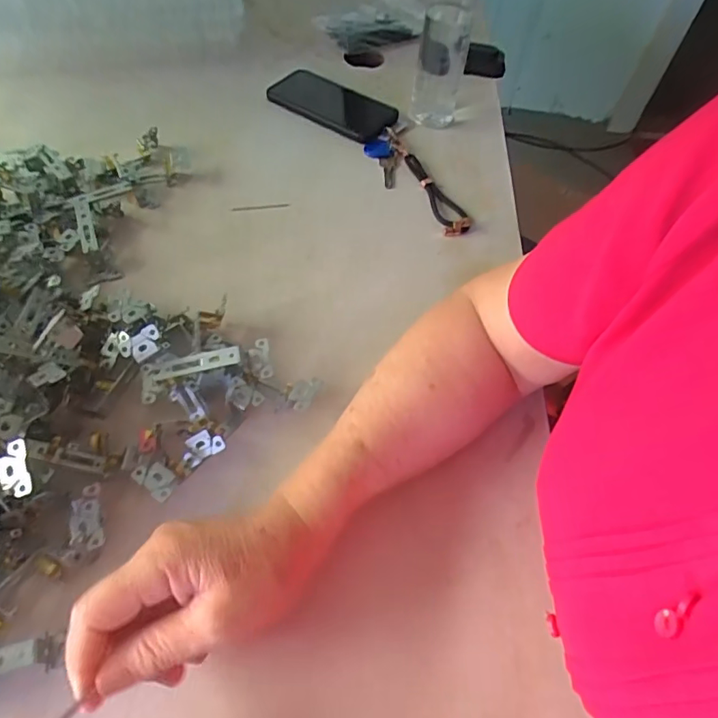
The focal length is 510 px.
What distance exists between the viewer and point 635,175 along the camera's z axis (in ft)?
0.864

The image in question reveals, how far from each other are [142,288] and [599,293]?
15.65 inches

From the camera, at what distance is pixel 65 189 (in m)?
0.533

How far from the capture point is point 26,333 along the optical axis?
37.9cm

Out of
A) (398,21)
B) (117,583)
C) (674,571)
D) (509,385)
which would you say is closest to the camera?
(674,571)

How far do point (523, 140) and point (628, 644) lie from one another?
2.160m

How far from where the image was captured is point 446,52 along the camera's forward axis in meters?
0.686

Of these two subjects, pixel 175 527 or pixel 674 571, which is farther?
pixel 175 527

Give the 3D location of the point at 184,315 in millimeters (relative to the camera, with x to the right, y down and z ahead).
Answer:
(-154, -38, 450)

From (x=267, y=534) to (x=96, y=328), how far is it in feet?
0.826

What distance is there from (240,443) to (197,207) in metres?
0.273

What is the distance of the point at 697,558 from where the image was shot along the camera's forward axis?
21.9cm

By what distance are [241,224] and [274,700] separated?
427mm

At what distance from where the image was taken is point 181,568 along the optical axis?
268mm

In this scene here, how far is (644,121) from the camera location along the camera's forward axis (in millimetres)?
2028

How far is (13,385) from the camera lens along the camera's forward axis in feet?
1.219

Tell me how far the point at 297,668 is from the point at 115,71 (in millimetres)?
730

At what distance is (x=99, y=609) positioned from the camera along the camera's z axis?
257 millimetres

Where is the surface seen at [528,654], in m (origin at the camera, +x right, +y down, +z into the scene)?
(0.110, 0.191, 0.330)

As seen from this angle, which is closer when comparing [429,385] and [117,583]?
[117,583]

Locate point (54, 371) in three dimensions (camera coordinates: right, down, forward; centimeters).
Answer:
(-20.7, 0.9, 34.5)

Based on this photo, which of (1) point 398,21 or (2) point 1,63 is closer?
(2) point 1,63

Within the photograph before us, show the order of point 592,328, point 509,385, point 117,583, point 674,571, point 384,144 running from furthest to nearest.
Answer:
point 384,144
point 509,385
point 592,328
point 117,583
point 674,571
